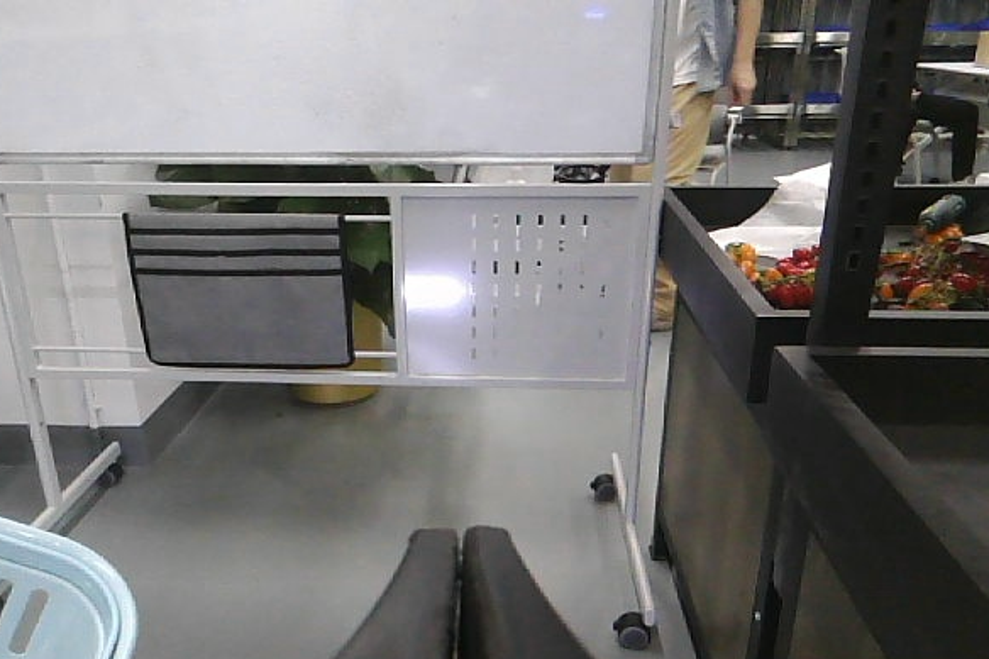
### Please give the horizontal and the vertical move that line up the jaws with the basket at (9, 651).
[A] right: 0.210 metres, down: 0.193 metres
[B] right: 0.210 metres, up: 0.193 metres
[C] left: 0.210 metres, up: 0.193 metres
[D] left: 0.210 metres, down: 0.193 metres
[D]

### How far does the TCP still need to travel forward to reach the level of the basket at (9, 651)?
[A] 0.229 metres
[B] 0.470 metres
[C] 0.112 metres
[A]

